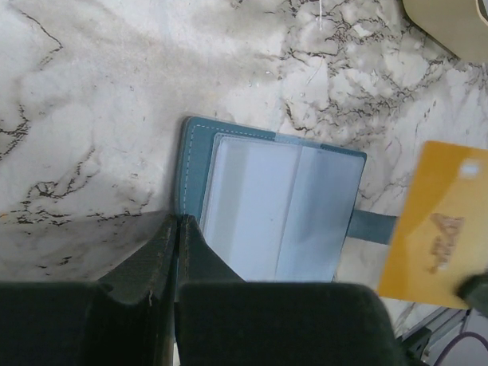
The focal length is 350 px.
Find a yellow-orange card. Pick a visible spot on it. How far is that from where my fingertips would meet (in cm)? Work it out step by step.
Where the fingertips would meet: pixel (180, 222), depth ≈ 14.9 cm
Yellow-orange card: pixel (469, 179), depth ≈ 16.5 cm
Forward = object depth - fingertip depth = 16.5 - 14.9 = 1.6 cm
Right of the fingertips ≈ 13.9 cm
Down from the fingertips ≈ -1.9 cm
Total distance = sqrt(forward^2 + right^2 + down^2) = sqrt(1.6^2 + 13.9^2 + (-1.9)^2) = 14.1 cm
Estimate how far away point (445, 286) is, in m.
0.181
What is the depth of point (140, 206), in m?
0.143
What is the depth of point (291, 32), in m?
0.172
